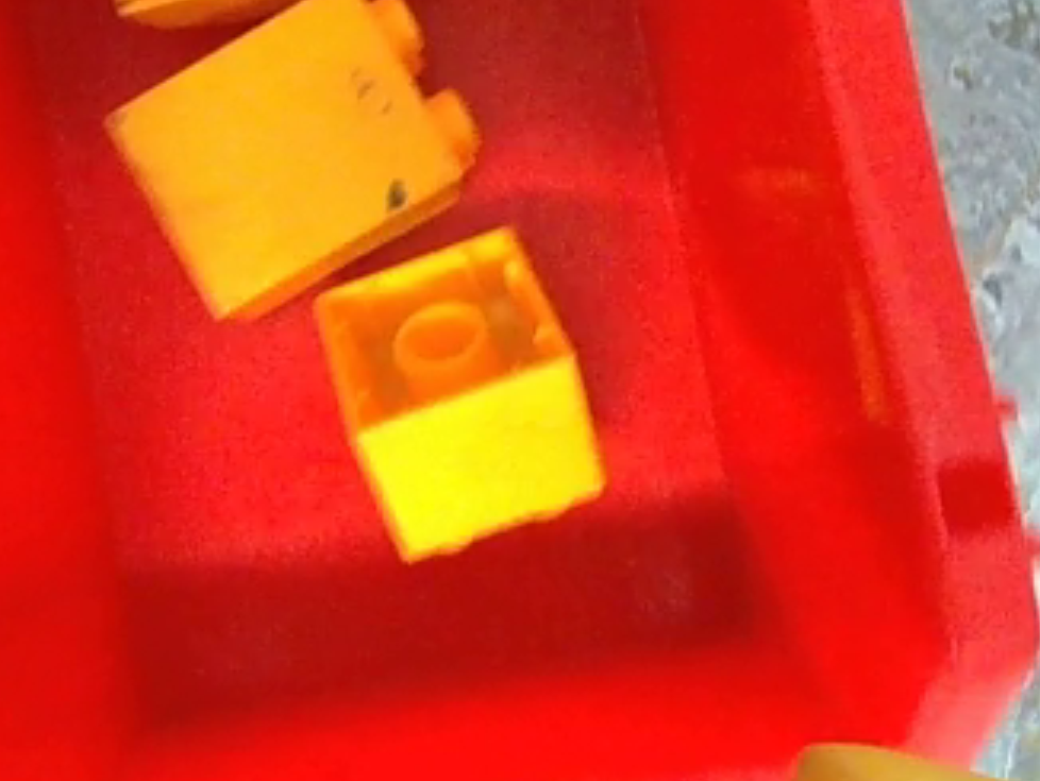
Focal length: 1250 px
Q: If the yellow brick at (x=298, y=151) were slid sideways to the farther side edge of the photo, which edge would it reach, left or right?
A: right
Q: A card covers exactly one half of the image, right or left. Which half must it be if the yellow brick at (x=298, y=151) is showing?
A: right
